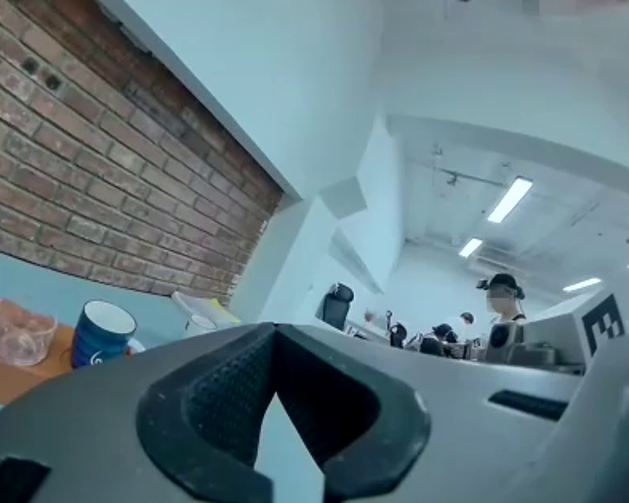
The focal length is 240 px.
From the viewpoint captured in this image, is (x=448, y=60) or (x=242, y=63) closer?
(x=242, y=63)

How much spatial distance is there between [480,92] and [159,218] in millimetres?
1766

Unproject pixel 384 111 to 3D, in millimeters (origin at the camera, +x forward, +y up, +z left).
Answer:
(1281, 804, -443)

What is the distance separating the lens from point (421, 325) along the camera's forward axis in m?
5.17

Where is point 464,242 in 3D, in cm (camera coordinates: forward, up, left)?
(479.9, 9.9, -311.6)

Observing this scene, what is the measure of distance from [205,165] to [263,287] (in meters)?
0.62

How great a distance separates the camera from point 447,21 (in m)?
1.27

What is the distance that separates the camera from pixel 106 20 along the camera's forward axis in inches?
11.38

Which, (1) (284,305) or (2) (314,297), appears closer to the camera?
(1) (284,305)

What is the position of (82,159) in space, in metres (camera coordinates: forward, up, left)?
(0.412, 0.216, 0.583)

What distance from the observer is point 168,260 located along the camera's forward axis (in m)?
0.78

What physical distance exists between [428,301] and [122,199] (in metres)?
5.76

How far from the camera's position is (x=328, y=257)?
221.9cm

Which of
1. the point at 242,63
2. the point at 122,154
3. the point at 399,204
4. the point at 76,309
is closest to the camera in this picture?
the point at 76,309

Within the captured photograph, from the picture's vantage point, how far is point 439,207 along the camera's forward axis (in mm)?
4009

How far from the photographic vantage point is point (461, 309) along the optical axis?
503.9cm

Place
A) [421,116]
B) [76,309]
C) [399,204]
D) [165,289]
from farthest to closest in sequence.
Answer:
1. [399,204]
2. [421,116]
3. [165,289]
4. [76,309]

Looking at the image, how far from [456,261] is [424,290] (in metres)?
1.00

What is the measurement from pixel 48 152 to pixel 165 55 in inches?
15.38

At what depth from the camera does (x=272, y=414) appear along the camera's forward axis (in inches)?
20.58

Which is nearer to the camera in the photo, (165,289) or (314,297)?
(165,289)

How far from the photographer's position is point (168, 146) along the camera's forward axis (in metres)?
0.62

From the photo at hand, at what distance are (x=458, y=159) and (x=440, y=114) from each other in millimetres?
1804
